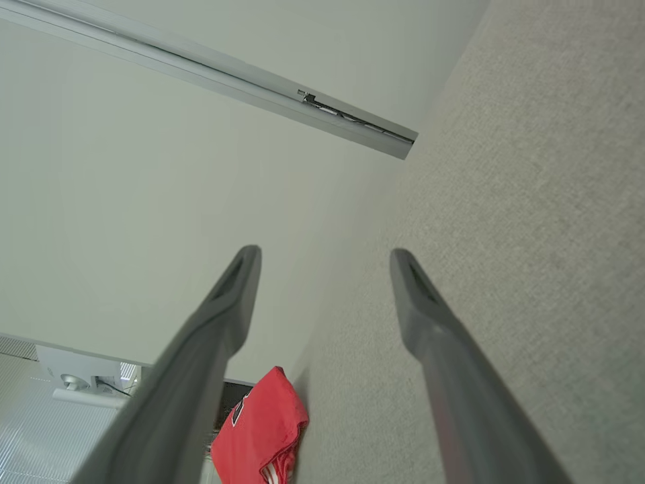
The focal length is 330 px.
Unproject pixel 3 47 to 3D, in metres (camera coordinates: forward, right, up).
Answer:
(0.563, -0.576, 0.351)

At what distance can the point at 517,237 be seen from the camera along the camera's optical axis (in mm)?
185

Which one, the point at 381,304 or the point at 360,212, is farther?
the point at 360,212

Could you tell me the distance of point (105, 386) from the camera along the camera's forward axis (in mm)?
1609

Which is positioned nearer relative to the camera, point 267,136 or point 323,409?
point 323,409

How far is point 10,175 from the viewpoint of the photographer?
716mm

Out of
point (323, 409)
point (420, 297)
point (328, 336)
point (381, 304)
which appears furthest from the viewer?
point (328, 336)

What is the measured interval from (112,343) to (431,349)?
125.6 centimetres

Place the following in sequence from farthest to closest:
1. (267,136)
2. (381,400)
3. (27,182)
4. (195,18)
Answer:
(27,182) > (267,136) > (195,18) > (381,400)

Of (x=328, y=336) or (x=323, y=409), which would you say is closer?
(x=323, y=409)

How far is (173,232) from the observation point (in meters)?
0.799

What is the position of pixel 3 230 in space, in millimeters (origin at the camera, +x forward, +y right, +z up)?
(803, -798, 29)

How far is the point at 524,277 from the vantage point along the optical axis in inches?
6.82

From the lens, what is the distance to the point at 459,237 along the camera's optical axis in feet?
0.765

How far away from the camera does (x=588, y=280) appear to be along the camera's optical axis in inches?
5.56

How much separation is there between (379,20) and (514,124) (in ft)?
1.439

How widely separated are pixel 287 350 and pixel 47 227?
0.747 m

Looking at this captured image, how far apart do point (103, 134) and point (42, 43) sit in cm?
17.5

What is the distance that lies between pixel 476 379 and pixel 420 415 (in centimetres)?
18.9

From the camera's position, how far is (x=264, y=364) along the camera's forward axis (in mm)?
1131

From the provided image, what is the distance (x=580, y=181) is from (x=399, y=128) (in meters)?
0.531

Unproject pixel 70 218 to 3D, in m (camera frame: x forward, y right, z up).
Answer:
(0.781, -0.603, 0.056)

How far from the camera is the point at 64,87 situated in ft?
1.986
